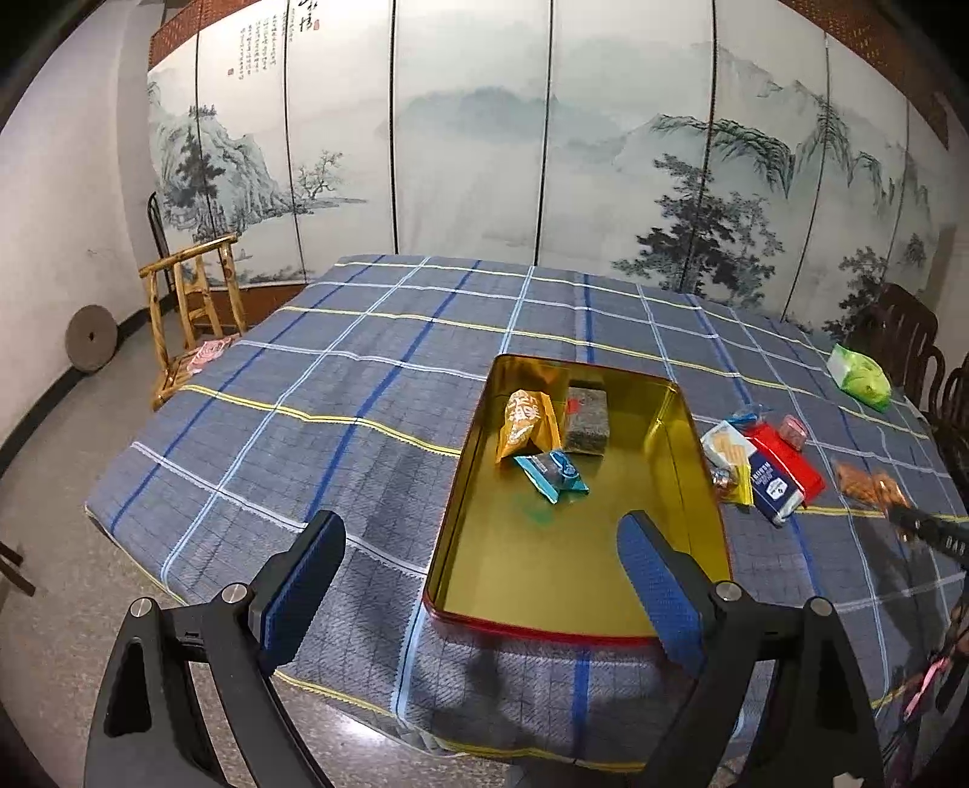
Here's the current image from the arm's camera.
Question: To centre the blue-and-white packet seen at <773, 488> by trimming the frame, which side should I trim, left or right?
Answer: left

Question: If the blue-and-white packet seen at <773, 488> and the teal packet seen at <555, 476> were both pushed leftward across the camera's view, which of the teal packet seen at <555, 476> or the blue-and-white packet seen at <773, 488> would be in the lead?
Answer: the teal packet

